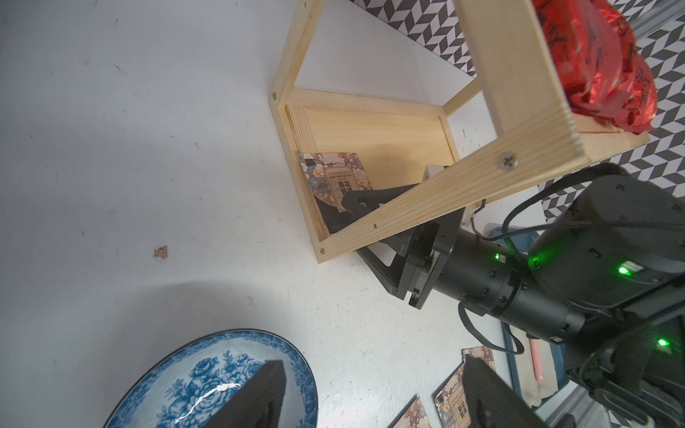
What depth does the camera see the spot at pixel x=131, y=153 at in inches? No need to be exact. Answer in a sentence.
Its depth is about 8 inches.

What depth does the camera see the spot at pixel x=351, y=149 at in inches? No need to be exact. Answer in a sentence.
Its depth is about 12 inches.

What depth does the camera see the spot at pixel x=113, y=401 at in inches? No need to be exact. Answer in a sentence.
Its depth is about 7 inches.

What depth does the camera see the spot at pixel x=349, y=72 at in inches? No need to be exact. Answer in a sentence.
Its depth is about 14 inches.

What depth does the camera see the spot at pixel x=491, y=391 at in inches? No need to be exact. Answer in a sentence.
Its depth is about 3 inches.

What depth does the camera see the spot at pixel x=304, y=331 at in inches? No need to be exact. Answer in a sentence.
Its depth is about 10 inches.

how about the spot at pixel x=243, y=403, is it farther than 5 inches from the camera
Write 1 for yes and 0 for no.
0

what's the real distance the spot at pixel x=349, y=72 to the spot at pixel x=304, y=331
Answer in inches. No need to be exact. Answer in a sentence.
That's roughly 13 inches.

